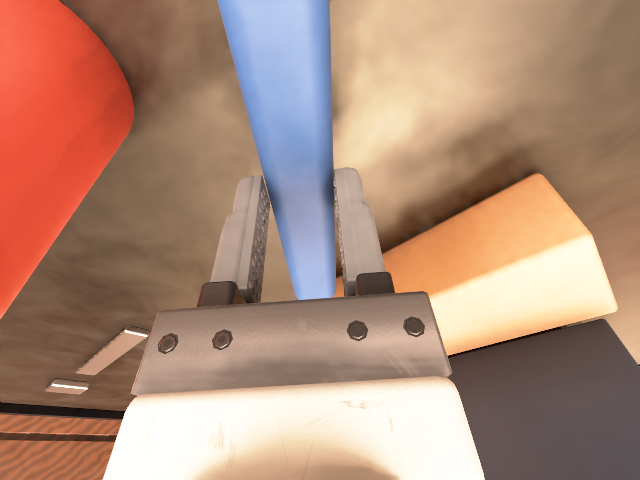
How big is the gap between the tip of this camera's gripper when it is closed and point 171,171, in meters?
0.074

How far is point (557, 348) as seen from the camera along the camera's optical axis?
0.681 feet

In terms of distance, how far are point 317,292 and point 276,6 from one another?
15.0 cm

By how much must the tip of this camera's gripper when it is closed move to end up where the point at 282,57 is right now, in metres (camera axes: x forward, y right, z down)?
(-0.048, -0.002, -0.027)

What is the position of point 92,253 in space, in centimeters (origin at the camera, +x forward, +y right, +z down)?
(20.2, -16.1, 1.0)

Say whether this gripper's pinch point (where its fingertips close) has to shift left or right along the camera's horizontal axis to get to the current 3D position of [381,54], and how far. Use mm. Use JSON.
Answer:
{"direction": "right", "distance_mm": 33}

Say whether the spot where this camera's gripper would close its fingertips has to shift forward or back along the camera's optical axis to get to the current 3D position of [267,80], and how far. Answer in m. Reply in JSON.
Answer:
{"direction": "back", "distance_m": 0.043}

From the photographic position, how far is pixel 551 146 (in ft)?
0.486

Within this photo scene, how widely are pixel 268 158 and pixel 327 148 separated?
22 millimetres

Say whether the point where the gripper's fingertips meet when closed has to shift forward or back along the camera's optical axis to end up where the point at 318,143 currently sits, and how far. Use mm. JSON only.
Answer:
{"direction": "back", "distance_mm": 25}

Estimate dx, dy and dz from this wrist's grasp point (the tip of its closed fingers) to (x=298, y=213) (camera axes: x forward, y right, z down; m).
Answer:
(0.002, -0.001, 0.012)

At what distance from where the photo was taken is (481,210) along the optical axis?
0.562 ft

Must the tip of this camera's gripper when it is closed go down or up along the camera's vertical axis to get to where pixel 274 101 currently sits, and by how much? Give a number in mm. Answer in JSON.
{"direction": "up", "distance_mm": 20}

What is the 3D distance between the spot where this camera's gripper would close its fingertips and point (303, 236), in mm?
27

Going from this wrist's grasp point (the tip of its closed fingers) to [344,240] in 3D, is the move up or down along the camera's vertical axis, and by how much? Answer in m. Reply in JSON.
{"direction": "down", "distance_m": 0.024}

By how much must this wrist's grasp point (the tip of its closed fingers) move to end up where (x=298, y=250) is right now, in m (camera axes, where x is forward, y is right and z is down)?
(0.024, -0.003, 0.030)

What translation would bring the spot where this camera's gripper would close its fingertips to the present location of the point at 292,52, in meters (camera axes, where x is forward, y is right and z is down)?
(-0.048, 0.001, -0.028)

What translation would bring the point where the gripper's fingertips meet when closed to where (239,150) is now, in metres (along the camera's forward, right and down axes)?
(0.014, -0.031, -0.021)

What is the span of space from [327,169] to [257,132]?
30 millimetres

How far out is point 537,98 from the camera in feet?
0.419
